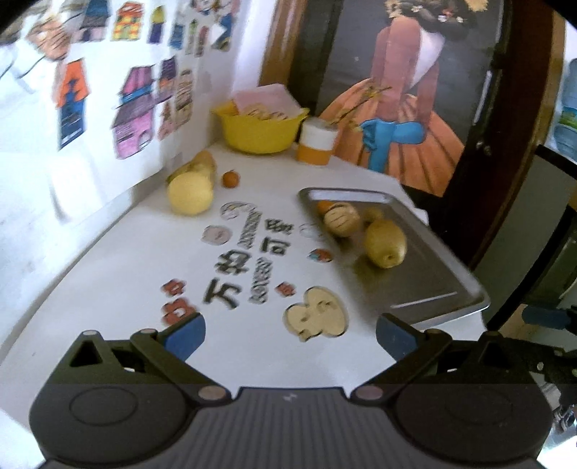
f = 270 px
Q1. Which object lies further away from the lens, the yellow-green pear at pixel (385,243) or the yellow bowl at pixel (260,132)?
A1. The yellow bowl, by depth.

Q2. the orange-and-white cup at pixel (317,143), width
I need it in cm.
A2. About 8.0 cm, judging by the image.

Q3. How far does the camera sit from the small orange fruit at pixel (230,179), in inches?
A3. Depth: 16.2 in.

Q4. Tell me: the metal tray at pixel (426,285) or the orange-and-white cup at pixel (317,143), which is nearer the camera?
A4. Should be the metal tray.

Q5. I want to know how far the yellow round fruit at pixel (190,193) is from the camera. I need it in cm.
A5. Maybe 30.2 cm.

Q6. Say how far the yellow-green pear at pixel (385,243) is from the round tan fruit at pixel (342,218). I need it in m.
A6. Best guess: 0.069 m.

